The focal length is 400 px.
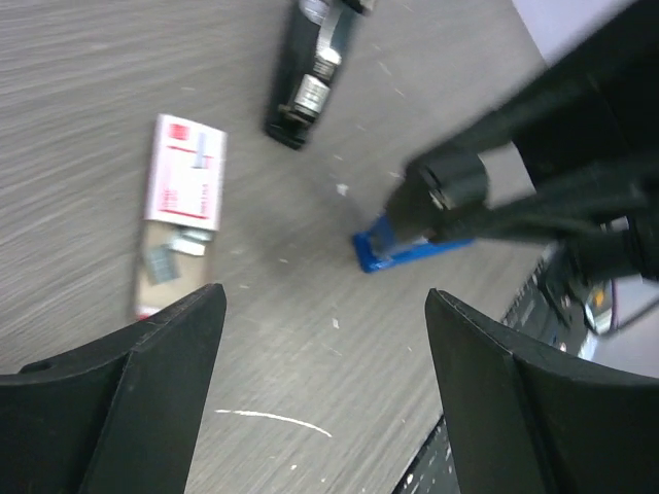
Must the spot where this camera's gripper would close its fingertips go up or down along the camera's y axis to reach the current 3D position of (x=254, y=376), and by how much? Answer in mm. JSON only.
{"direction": "down", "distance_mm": 60}

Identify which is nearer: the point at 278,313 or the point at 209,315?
the point at 209,315

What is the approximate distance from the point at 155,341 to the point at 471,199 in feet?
0.42

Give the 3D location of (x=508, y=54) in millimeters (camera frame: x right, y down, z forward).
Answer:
(251, -274, 562)

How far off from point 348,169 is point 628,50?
0.680 ft

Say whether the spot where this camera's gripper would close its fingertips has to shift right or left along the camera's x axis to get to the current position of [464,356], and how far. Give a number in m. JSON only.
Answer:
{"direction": "right", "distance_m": 0.038}

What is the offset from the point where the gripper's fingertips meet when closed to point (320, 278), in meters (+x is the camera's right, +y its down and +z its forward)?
(-0.004, 0.004, 0.139)

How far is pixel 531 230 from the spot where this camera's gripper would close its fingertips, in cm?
9.7

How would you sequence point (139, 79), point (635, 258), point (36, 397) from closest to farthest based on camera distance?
point (36, 397) < point (139, 79) < point (635, 258)

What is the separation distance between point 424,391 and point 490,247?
176 millimetres

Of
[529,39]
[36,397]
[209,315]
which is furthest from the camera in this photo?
[529,39]

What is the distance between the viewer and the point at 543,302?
1.450 ft

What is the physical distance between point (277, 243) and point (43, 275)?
13.3cm

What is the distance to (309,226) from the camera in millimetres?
295

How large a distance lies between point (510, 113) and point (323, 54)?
15.1 cm

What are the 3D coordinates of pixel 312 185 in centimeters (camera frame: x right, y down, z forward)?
(-1.3, -4.8, 30.6)

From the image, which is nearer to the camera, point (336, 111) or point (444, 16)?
point (336, 111)

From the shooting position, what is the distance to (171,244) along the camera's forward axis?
231 millimetres

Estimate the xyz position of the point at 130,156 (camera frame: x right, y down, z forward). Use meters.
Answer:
(-0.117, -0.054, 0.235)

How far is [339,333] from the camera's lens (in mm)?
285

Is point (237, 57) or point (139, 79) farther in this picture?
point (237, 57)

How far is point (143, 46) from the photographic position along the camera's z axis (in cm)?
25.8

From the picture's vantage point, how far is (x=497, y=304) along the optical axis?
15.59 inches

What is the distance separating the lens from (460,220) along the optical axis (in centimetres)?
16.7

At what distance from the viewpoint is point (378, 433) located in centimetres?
28.1

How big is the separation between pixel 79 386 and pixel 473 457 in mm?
90

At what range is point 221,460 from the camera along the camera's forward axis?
220 millimetres
